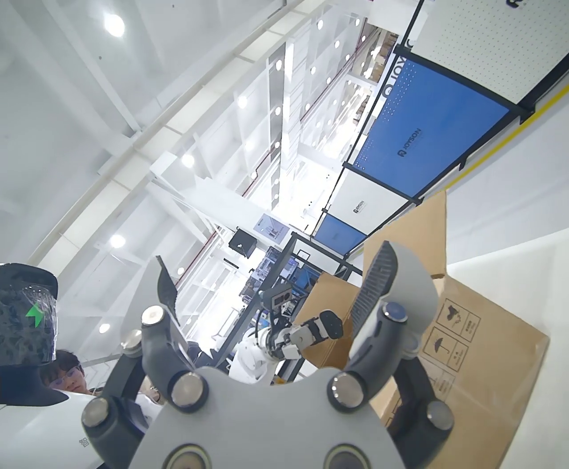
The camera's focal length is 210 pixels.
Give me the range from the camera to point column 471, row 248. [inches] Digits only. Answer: 58.6
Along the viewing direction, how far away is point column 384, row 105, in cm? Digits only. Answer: 218.6
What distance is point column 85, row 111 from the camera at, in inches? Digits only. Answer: 115.1
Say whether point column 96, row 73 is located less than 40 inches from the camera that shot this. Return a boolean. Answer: false
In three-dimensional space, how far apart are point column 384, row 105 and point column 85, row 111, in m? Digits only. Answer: 4.051
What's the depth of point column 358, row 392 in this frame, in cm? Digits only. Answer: 5.6
